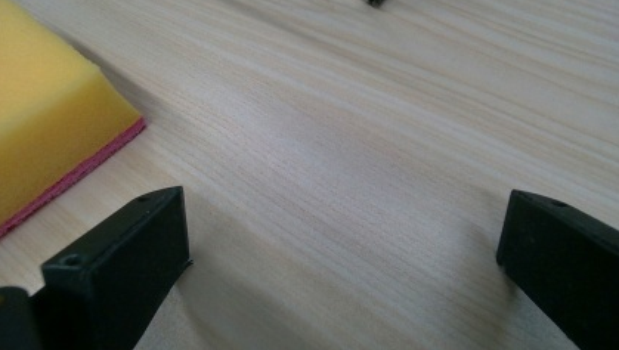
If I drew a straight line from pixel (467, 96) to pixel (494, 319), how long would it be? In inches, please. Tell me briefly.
Pixel (467, 96) and pixel (494, 319) are 3.1 in apart.
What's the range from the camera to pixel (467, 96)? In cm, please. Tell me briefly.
Pixel (467, 96) appears at a camera distance of 12.4 cm.
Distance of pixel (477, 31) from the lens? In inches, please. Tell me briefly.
Looking through the camera, pixel (477, 31) is about 5.5 in away.
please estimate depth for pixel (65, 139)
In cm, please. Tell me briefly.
In camera coordinates, pixel (65, 139) has a depth of 9.5 cm.
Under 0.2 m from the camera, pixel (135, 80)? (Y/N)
Y.
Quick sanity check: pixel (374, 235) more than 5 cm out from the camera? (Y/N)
Y.
